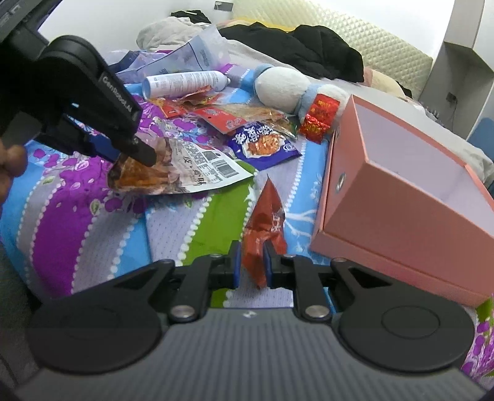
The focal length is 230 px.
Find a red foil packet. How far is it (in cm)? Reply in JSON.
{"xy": [321, 113], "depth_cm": 43.0}
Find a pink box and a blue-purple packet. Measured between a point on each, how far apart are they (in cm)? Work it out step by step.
Pink box: at (403, 208), depth ≈ 17.3 cm
Blue-purple packet: at (256, 144), depth ≈ 37.0 cm
Gap in the image plane ≈ 15.8 cm
Depth gap = 37.0 - 17.3 = 19.7 cm
Straight-line distance = √(gap in the image plane² + depth gap²) = √(15.8² + 19.7²) = 25.3 cm
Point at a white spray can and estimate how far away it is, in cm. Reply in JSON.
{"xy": [181, 84], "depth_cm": 44.6}
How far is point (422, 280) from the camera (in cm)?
20.3
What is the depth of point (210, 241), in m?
0.216
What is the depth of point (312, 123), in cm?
43.3
